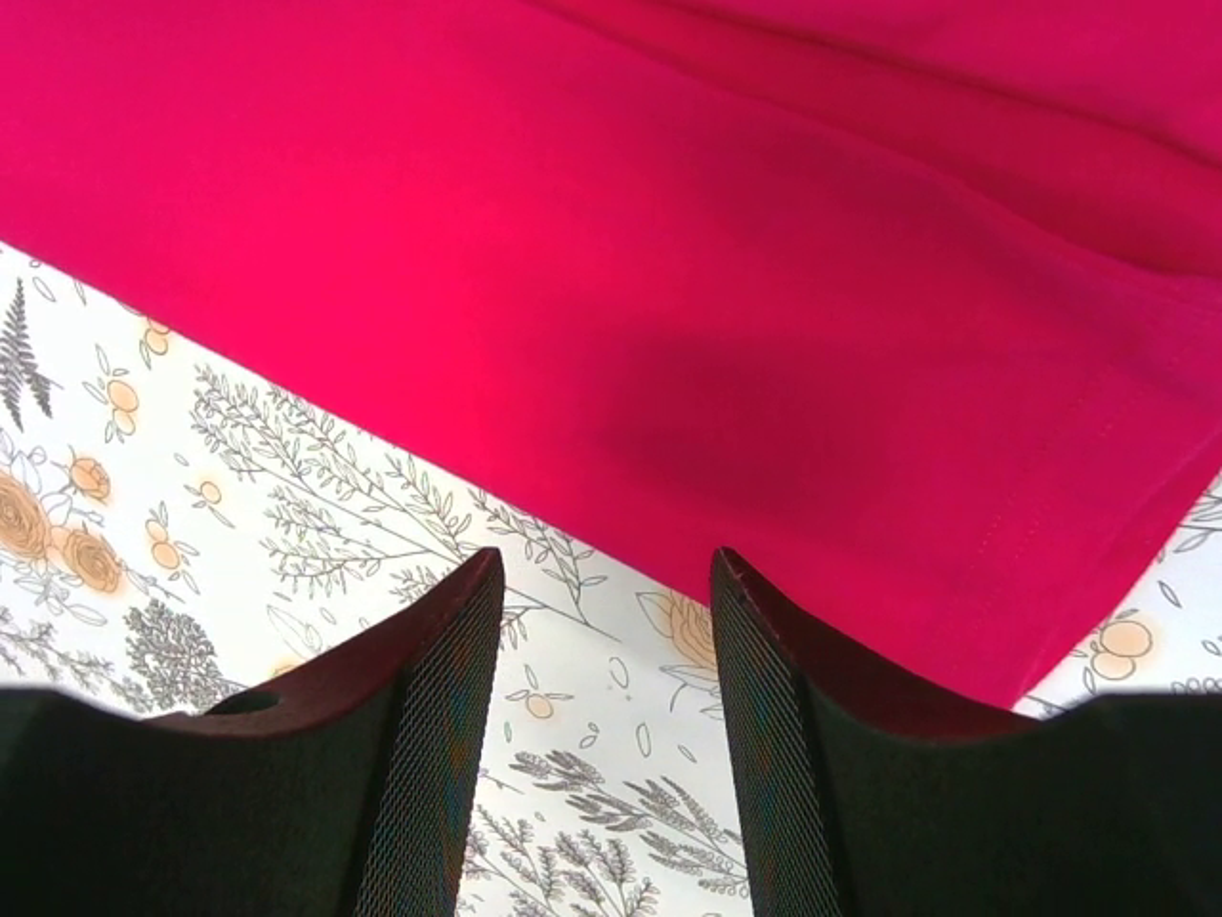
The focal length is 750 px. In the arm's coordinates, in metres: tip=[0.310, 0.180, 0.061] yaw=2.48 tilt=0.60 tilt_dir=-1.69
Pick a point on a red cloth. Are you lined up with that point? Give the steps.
Red cloth: at (833, 287)
Going straight down, the gripper lands at: (669, 478)
Error right in the picture ~ 0.035 m
Error up in the picture ~ 0.049 m
Picture right, in the arm's axes = (cos(yaw), sin(yaw)) = (cos(2.48), sin(2.48)) = (-0.789, 0.614)
Picture up, in the arm's axes = (-sin(yaw), cos(yaw)) = (-0.614, -0.789)
Move = error right * picture right + error up * picture up = 0.035 * (-0.789, 0.614) + 0.049 * (-0.614, -0.789) = (-0.058, -0.017) m
Target = tip + move = (0.310, 0.180) + (-0.058, -0.017) = (0.252, 0.163) m
Distance to move = sqrt((-0.058)**2 + (-0.017)**2) = 0.060 m
Lined up (within 0.02 m)? 0.060 >= 0.02, so no
